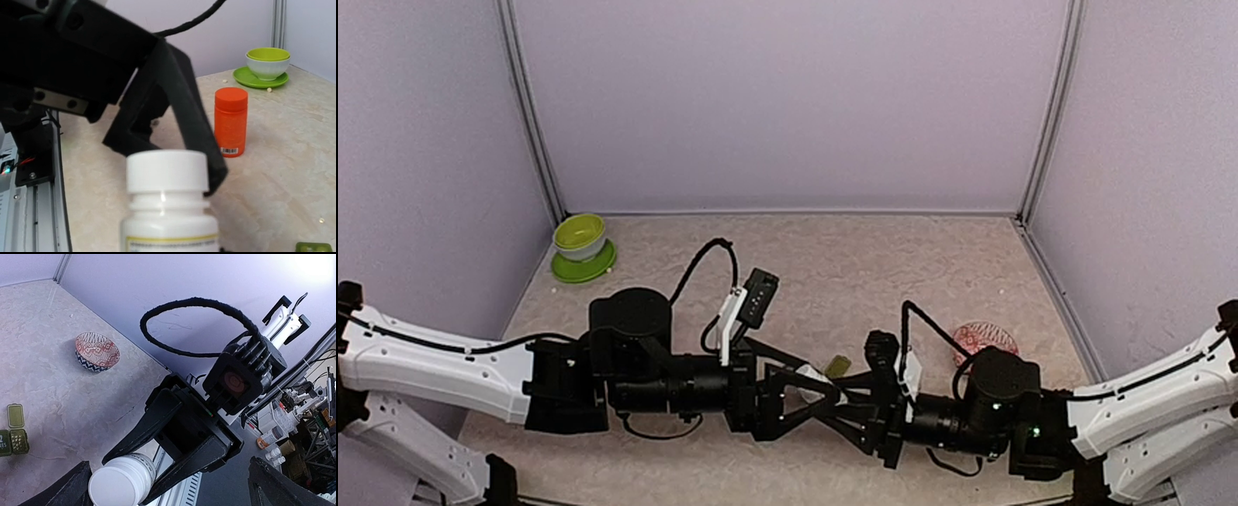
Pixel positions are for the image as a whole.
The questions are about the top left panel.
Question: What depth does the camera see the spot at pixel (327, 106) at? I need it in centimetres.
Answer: ~55.8 cm

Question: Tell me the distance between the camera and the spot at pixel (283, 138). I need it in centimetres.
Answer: ~47.1 cm

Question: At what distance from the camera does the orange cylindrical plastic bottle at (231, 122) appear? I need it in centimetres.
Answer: ~40.4 cm

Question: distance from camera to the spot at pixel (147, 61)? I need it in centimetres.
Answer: ~13.8 cm

